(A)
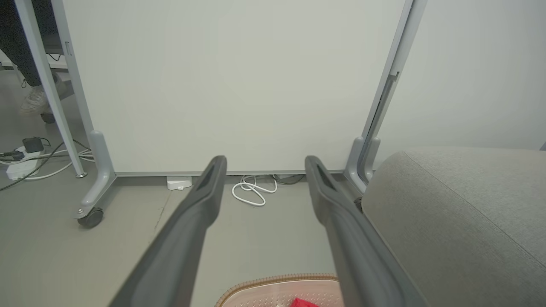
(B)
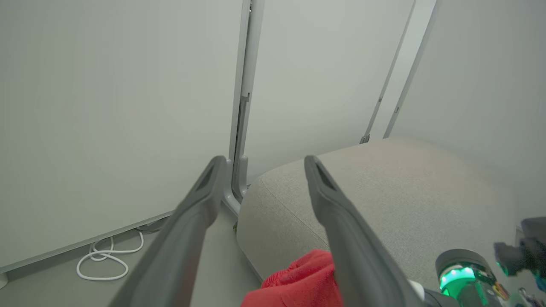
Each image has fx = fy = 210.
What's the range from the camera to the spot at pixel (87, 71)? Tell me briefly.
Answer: Maybe 44.0 cm.
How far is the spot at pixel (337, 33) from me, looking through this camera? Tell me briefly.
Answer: 87.8 cm or so.
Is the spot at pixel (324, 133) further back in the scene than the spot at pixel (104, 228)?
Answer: yes
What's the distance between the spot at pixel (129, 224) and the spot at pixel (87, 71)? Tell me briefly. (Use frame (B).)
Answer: Straight line: 47.4 cm.
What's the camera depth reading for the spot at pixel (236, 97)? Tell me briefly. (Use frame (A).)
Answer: Estimated at 68.1 cm.
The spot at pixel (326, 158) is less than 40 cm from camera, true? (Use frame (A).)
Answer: no
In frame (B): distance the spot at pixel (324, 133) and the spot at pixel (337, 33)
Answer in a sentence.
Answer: My estimate is 49.0 cm.
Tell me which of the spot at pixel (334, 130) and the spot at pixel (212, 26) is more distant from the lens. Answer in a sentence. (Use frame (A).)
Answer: I'd go with the spot at pixel (334, 130).
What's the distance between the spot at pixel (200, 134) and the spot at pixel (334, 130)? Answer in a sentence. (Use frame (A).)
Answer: The distance is about 49.6 cm.
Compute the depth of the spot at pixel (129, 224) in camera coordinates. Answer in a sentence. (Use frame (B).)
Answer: It's 65.5 cm away.
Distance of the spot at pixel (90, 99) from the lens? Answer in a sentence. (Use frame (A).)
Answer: The spot at pixel (90, 99) sits about 60.9 cm away.
